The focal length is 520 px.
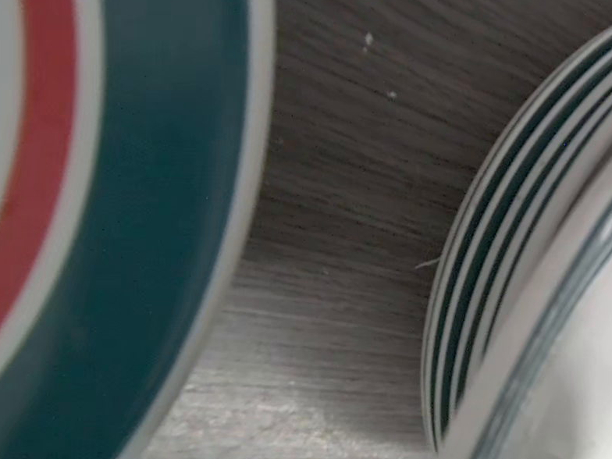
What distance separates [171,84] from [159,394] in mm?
40

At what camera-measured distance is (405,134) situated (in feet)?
0.430

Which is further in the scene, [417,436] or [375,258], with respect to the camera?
[417,436]

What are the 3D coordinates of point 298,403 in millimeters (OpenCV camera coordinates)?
(-1, 44, 148)

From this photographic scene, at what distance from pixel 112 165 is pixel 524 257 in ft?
0.218

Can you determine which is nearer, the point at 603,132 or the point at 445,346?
the point at 603,132

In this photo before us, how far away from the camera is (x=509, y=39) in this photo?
5.04 inches

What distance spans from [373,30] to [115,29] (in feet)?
0.200

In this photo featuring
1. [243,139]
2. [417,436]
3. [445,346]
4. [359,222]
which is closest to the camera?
[243,139]

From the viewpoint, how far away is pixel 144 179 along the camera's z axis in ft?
0.269

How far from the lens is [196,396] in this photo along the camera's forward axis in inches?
5.59

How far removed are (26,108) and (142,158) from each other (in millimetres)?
15

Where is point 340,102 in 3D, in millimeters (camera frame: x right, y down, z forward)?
(9, -27, 126)

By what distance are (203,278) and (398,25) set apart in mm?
74

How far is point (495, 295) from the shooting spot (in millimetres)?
100

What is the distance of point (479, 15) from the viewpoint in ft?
0.410

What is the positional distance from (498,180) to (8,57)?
8.0 centimetres

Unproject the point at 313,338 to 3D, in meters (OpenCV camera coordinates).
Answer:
(0.003, 0.026, 0.144)

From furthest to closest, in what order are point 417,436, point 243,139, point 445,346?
point 417,436
point 445,346
point 243,139

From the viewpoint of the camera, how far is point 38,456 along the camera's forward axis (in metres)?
0.090

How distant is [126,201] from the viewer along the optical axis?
0.084 meters

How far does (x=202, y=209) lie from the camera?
0.261ft

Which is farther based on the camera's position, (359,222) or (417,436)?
(417,436)
